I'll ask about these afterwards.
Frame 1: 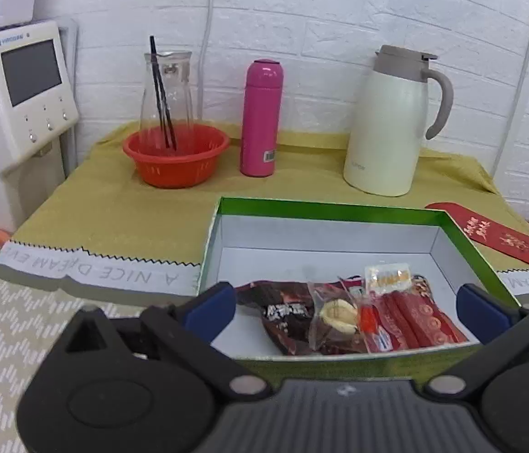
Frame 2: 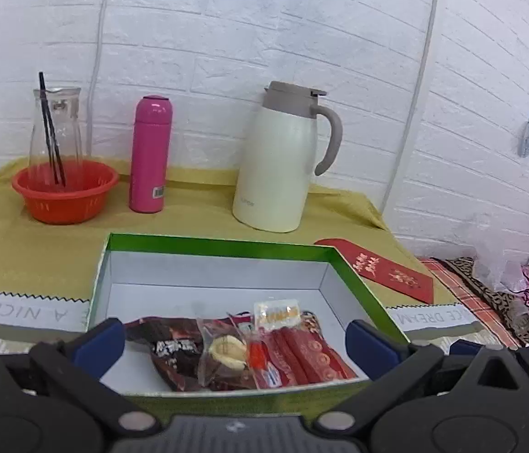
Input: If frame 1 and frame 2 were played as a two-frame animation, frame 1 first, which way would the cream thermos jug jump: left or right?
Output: Left.
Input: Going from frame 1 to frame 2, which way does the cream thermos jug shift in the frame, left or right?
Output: Left.
